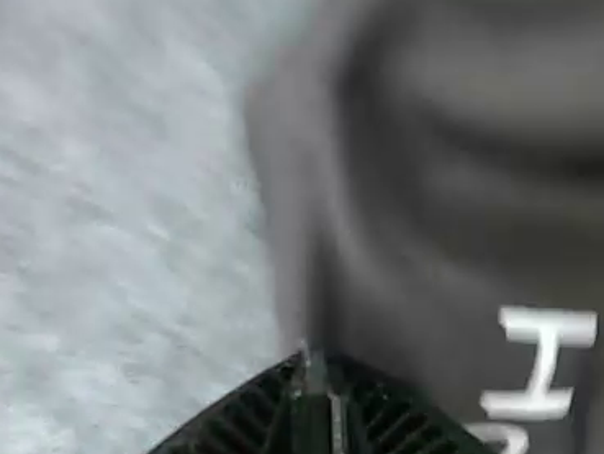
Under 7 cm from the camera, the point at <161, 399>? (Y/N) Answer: N
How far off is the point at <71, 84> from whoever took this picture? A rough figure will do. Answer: Depth: 0.14 m.
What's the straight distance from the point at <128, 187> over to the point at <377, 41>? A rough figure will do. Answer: Approximately 0.05 m.
